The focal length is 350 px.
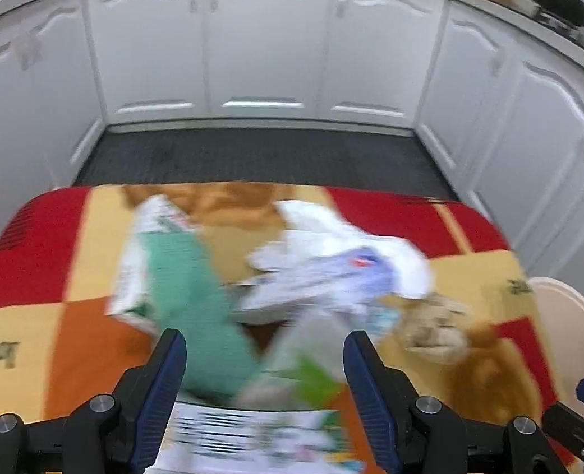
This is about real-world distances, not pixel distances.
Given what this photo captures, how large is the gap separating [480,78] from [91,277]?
1.23 meters

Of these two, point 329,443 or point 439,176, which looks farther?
point 439,176

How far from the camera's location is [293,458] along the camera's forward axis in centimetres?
13.9

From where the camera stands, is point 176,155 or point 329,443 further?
point 176,155

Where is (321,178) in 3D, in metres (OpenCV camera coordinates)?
(0.108, -0.214, 1.250)

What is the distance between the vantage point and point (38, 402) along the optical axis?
183mm

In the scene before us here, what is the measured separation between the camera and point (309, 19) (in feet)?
3.62

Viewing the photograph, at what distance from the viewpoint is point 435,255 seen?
0.32m

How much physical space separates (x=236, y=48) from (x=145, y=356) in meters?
1.24

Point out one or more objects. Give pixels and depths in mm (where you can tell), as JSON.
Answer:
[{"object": "dark floor mat", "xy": [258, 159], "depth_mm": 1291}, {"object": "printed carton", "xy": [258, 445], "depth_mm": 143}, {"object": "green packet", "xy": [196, 305], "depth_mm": 202}, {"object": "brownish tissue wad", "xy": [435, 327]}]

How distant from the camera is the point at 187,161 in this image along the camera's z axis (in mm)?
1248

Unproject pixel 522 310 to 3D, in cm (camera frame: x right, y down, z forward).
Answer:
(23.5, 7.0, 28.8)

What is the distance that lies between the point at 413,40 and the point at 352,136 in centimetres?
51.7

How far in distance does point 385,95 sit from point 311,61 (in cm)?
35.6

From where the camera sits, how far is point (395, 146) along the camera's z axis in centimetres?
147.1

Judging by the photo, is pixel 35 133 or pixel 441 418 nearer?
pixel 441 418

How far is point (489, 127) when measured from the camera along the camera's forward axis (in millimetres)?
966

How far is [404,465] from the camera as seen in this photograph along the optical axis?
61 mm
